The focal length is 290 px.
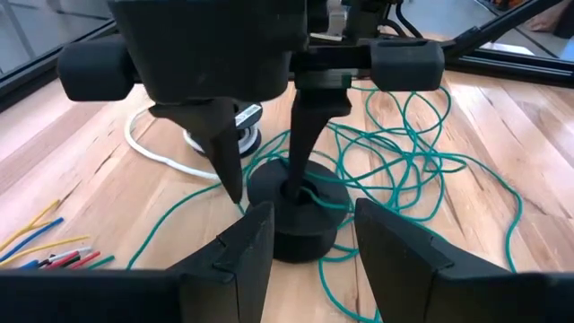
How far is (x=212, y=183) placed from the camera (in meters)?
0.24

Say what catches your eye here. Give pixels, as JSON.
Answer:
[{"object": "white cord", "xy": [162, 160]}]

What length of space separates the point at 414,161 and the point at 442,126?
3.45 inches

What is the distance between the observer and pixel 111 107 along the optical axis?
301 millimetres

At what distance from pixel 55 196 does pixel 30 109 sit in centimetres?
13.4

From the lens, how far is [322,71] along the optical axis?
145mm

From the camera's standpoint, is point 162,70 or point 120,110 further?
point 120,110

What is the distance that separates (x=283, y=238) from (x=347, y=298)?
0.179ft

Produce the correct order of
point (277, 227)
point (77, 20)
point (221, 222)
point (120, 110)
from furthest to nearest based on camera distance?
point (77, 20) → point (120, 110) → point (221, 222) → point (277, 227)

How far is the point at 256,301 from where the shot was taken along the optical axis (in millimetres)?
79

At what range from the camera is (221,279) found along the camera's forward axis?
54 mm

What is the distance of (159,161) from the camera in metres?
0.25

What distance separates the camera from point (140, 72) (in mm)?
92

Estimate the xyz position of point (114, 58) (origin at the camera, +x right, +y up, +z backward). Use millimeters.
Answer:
(-83, 50, -136)

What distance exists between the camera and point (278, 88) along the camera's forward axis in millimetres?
94

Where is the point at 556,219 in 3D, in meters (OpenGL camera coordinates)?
(0.231, -0.048, -0.249)

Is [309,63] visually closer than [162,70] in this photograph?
No

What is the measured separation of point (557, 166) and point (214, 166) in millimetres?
354
